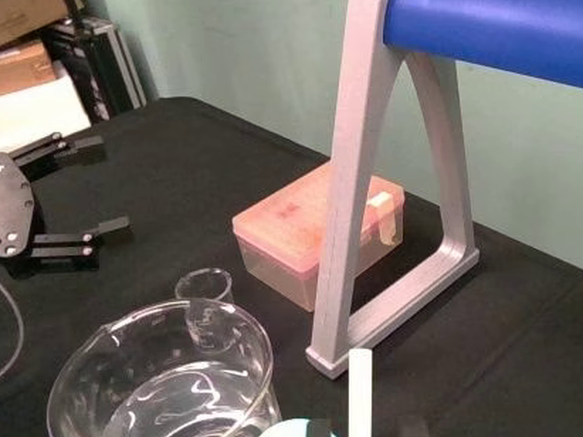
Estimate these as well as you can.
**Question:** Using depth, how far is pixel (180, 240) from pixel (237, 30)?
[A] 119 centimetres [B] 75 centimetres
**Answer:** [B] 75 centimetres

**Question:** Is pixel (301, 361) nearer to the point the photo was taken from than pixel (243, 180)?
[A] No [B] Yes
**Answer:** [B] Yes

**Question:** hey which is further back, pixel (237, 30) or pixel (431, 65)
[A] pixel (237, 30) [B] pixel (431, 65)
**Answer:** [A] pixel (237, 30)

